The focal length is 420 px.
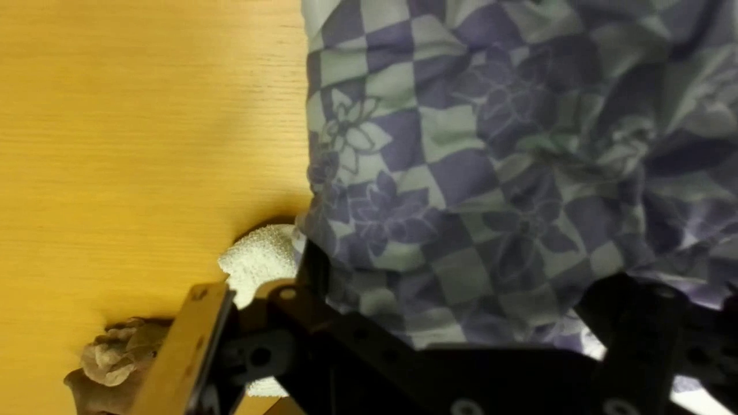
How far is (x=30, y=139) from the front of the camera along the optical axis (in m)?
0.361

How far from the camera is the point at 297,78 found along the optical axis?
321 millimetres

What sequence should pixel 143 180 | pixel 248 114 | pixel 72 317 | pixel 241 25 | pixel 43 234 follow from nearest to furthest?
pixel 241 25
pixel 248 114
pixel 143 180
pixel 43 234
pixel 72 317

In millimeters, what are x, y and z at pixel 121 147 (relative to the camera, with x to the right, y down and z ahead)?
(-210, -51, 359)

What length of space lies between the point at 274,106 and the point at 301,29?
2.43 inches

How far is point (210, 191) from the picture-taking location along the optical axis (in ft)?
1.230

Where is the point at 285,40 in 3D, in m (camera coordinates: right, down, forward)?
(-0.061, -0.123, 0.308)

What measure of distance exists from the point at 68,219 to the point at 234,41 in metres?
0.245

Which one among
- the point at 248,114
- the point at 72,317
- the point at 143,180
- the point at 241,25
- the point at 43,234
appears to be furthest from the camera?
the point at 72,317

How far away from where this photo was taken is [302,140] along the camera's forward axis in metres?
0.345

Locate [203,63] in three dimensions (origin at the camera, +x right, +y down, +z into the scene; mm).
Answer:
(-126, -109, 320)

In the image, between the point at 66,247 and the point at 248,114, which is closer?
the point at 248,114

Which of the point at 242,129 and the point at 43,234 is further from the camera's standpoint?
the point at 43,234

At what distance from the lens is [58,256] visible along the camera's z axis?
1.389 feet

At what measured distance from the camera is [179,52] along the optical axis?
12.50 inches

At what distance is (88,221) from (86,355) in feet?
0.464

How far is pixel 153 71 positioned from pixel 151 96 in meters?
0.021

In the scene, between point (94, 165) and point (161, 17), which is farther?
point (94, 165)

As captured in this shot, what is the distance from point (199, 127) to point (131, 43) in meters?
0.075

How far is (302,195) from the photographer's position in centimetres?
36.9

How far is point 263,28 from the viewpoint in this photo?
30.6 cm

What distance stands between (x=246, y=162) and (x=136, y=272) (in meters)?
0.180

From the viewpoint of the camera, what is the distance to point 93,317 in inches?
18.23
